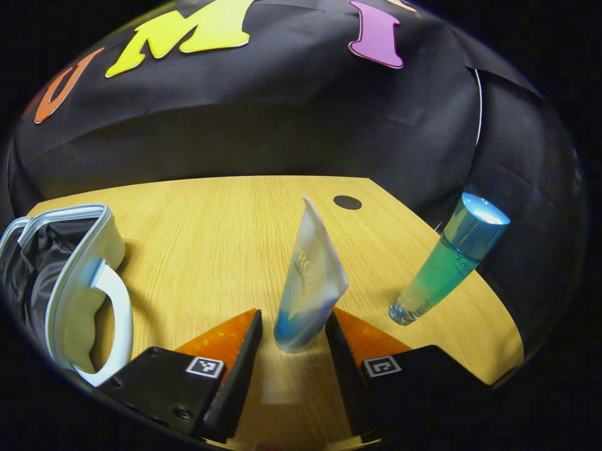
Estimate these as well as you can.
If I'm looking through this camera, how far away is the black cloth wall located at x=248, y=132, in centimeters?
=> Approx. 33.2 cm.
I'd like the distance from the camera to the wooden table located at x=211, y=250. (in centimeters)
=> Approx. 20.9 cm.
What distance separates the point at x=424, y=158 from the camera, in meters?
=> Approx. 0.435 m.
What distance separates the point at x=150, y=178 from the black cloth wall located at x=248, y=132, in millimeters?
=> Approx. 240 mm.
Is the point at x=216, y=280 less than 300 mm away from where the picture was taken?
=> Yes.
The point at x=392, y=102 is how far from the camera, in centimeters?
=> Approx. 33.6 cm.
